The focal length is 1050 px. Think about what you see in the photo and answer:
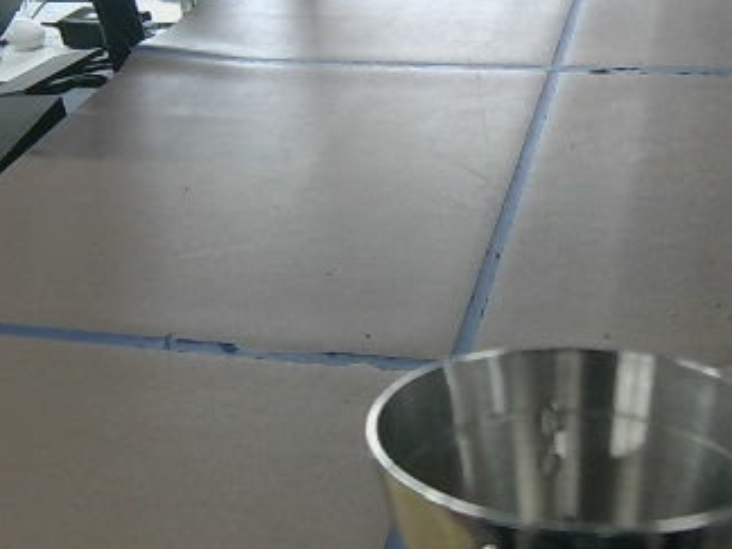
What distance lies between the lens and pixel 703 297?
60.8 cm

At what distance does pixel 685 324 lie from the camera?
0.588 m

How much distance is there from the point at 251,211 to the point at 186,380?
18.2cm

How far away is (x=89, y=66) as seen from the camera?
3.868 ft

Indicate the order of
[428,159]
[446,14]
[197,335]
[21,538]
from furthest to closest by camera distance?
[446,14] > [428,159] > [197,335] > [21,538]

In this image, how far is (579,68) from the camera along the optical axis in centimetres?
89.1

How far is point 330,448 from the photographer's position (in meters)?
0.545

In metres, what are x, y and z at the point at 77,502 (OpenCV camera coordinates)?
(-0.139, 0.111, 0.539)

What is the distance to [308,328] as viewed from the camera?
63.1 centimetres

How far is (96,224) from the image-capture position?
2.495 ft

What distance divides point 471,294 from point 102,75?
648 millimetres

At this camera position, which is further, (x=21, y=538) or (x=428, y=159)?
(x=428, y=159)

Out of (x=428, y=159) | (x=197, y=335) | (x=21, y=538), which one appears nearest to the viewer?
(x=21, y=538)

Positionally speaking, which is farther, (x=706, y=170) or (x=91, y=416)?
(x=706, y=170)

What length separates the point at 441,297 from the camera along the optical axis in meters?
0.642

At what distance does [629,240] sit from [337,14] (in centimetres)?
50.2

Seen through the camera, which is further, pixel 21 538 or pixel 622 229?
pixel 622 229

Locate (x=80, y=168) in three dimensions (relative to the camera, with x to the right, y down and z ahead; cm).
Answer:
(-21.7, -8.2, 83.4)

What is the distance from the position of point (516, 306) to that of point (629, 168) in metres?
0.180

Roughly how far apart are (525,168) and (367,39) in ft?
0.986

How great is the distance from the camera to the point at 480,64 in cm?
91.8

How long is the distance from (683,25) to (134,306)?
0.568m

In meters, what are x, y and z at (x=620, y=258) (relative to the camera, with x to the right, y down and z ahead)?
(0.160, -0.010, 0.649)
